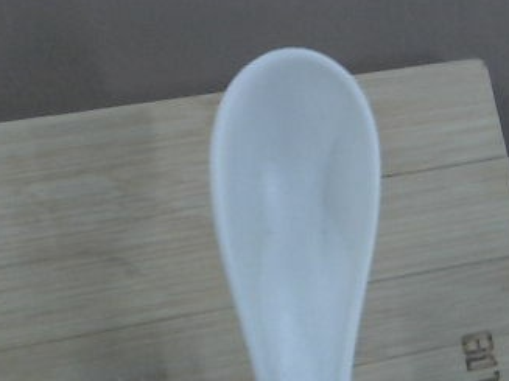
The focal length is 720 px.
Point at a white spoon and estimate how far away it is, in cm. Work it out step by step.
Position in the image: (294, 146)
Opposite edges: (226, 270), (368, 270)
Span in pixels = 368 − 226 = 142 px
Real span ≈ 3.3 cm
Depth = focal length × real span ÷ span in pixels = 720 × 3.3 ÷ 142 = 16.7 cm
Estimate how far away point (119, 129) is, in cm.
21.8
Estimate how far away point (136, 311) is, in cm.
21.0
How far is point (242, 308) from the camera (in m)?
0.15
